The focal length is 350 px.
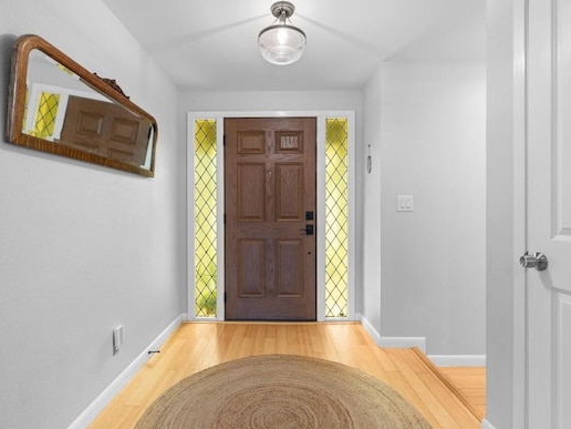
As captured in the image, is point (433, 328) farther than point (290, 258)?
No

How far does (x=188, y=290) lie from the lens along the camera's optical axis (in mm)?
3373

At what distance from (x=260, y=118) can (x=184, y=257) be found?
5.03 ft

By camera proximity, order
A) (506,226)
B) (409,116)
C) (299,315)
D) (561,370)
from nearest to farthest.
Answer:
1. (561,370)
2. (506,226)
3. (409,116)
4. (299,315)

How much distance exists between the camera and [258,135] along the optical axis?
3.37 metres

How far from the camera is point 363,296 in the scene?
335cm

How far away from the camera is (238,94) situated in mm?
3364

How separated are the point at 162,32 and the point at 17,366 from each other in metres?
2.02

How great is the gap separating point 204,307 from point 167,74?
216 cm

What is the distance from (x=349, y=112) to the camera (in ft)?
11.1

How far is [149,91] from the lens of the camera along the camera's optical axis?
103 inches

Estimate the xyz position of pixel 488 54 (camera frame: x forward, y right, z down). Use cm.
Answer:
(167, 93, -74)

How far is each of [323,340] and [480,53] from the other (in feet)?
8.20

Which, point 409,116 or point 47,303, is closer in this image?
point 47,303

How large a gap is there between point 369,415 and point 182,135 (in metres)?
2.76

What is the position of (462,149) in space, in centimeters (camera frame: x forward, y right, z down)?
(280, 137, -51)

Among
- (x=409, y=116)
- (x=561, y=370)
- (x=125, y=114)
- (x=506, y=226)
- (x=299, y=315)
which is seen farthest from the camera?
(x=299, y=315)

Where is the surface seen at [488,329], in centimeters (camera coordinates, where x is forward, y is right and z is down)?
(168, 95, 54)

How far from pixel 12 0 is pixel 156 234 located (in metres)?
1.74

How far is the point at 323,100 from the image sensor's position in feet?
11.1

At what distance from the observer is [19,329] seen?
1274mm

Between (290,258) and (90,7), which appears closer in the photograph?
(90,7)

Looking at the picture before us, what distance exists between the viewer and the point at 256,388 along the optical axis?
208cm
